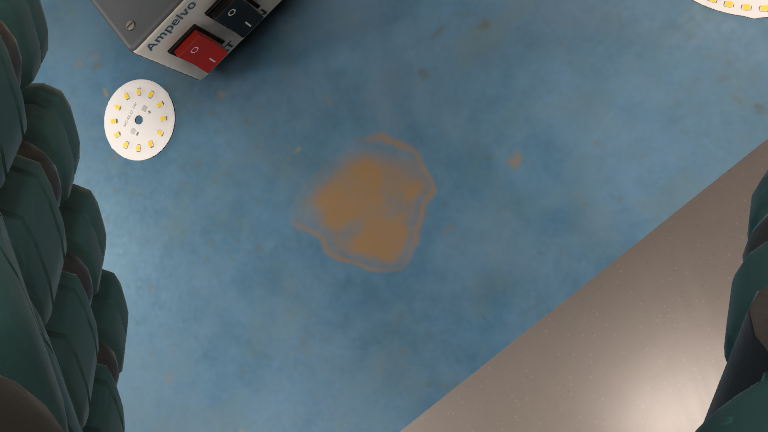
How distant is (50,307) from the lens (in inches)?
5.09

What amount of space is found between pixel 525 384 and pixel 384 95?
2.690ft

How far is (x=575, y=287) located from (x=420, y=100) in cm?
12.4

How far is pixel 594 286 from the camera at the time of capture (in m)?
1.065

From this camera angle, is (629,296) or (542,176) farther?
(629,296)

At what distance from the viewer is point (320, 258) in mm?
379

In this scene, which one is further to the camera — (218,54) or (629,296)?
(629,296)

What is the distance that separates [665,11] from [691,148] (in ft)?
0.221

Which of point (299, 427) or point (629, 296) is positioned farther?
point (629, 296)

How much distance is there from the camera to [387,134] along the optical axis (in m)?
0.370

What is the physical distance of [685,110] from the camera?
1.085 ft

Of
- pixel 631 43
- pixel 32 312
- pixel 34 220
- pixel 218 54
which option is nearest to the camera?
pixel 32 312

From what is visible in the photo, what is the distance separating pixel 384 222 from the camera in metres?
0.369

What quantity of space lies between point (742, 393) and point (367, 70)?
297mm

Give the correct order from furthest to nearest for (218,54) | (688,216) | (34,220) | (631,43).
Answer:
(688,216) > (218,54) > (631,43) > (34,220)

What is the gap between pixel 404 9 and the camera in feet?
1.213

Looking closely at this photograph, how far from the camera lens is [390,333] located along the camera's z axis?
1.203 feet

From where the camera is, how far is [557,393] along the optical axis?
107.6cm

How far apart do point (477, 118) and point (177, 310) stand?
7.96 inches

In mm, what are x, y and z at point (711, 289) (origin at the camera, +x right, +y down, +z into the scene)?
(481, 108, 1021)

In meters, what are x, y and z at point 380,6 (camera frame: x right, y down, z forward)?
(-0.002, -0.112, 0.373)

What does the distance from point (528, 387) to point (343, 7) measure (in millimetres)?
843

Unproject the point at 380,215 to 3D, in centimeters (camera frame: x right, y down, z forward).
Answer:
(-0.2, 0.0, 36.9)
